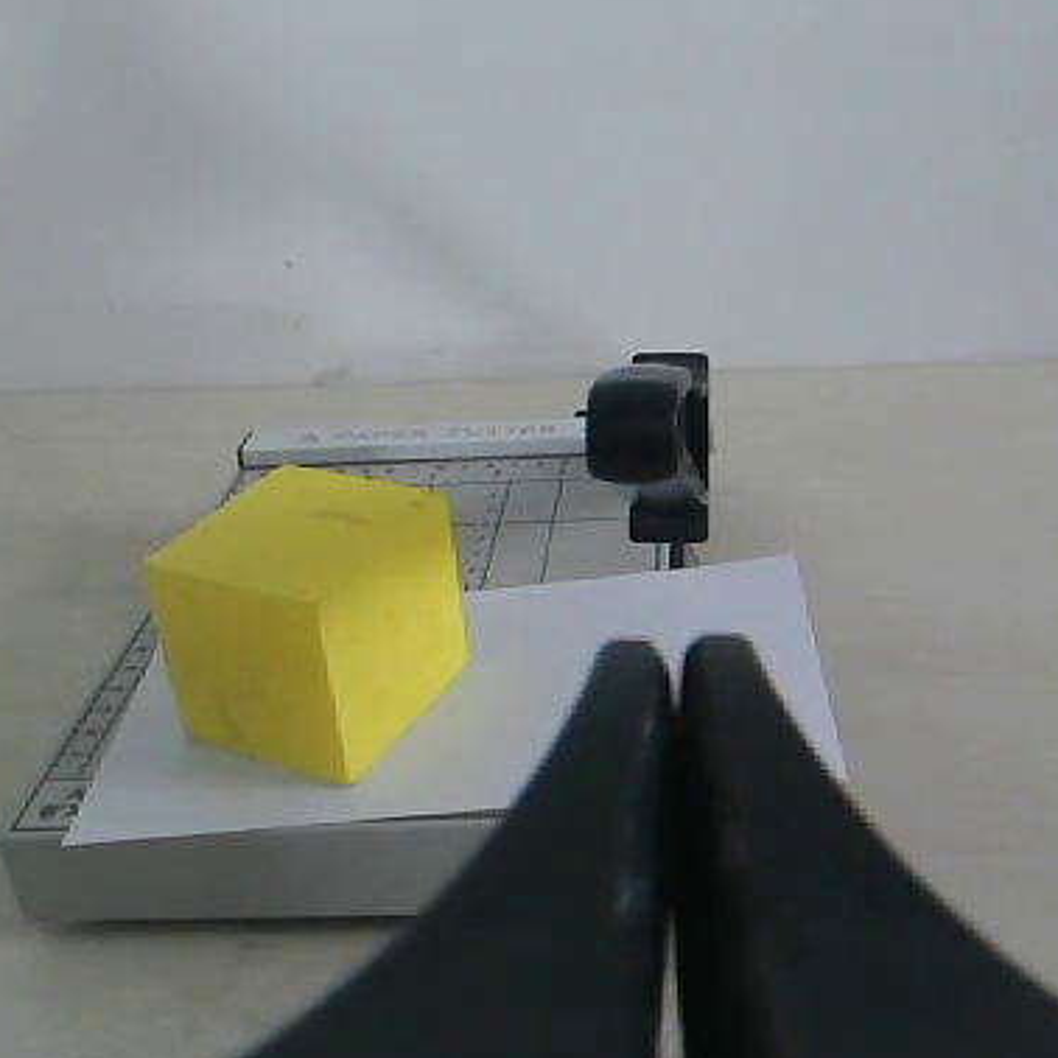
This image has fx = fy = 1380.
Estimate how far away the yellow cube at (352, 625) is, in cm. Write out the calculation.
Physical span ~ 8.7 cm
Edge pixels: (158, 625), (466, 625)
Apparent span = 466 - 158 = 308 px
Distance from the camera = focal length * physical span / apparent span = 1380 * 8.7 / 308 = 39.0 cm
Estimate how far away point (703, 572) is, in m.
0.463
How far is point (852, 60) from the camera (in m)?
0.626
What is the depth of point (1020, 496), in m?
0.571
